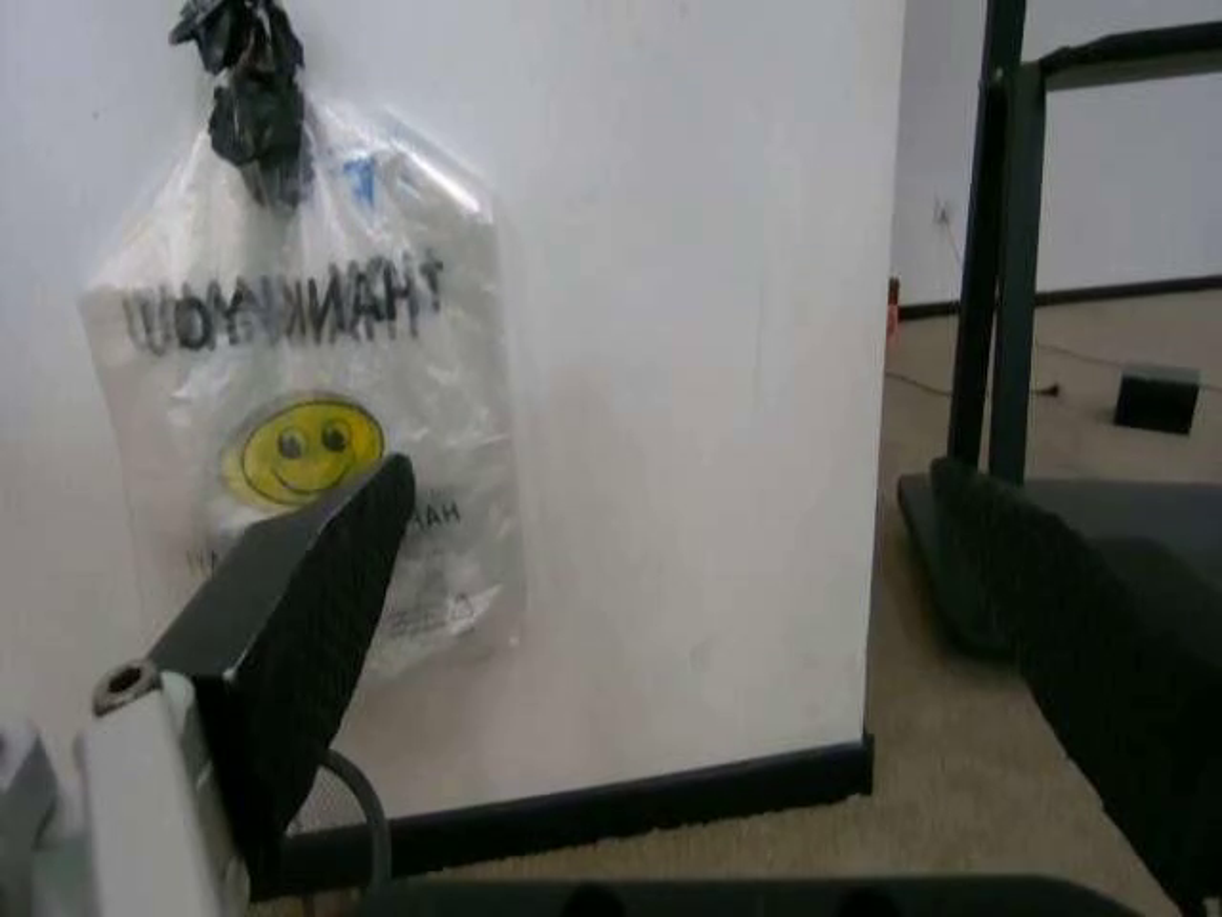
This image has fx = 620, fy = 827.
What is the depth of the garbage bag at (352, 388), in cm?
49.0
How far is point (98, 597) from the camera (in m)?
0.534
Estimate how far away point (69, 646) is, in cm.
54.1
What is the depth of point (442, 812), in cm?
62.3
